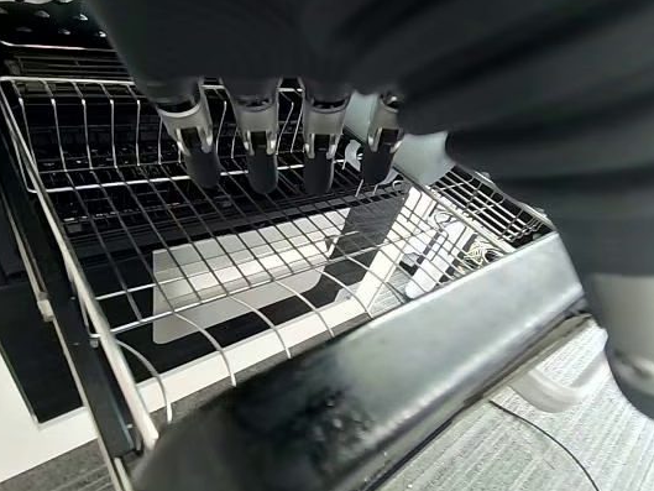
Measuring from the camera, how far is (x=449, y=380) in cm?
8.7

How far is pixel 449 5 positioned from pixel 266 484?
82mm

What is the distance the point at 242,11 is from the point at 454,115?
3.8cm

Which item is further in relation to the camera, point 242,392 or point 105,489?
point 105,489

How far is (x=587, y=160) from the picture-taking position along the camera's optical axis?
0.207 feet

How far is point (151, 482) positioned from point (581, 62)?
9.9 cm

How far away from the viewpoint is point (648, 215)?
6.8 centimetres

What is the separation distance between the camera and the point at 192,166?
14.8 cm

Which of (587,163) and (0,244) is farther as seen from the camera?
(0,244)

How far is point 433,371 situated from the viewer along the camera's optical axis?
8.6 cm

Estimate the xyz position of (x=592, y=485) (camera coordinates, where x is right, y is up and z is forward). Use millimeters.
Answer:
(519, -470, 741)

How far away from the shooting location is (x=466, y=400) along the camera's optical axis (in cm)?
9.8

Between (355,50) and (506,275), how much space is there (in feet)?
0.296

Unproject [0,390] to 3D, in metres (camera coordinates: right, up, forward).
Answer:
(-0.328, -0.145, 0.364)

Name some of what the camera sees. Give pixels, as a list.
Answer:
- rack (220, 266)

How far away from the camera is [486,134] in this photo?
0.066 metres

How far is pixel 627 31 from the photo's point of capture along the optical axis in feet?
0.164
